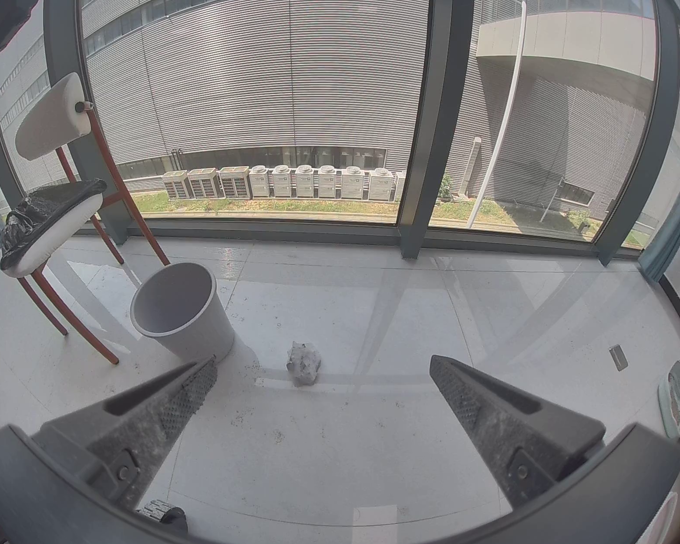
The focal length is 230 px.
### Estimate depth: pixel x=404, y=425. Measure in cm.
50.8 centimetres.

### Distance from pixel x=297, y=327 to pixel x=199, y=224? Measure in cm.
71.3 centimetres.

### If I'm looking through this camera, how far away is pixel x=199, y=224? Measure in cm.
94.4 centimetres.

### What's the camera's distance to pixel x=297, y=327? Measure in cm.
68.9 centimetres.

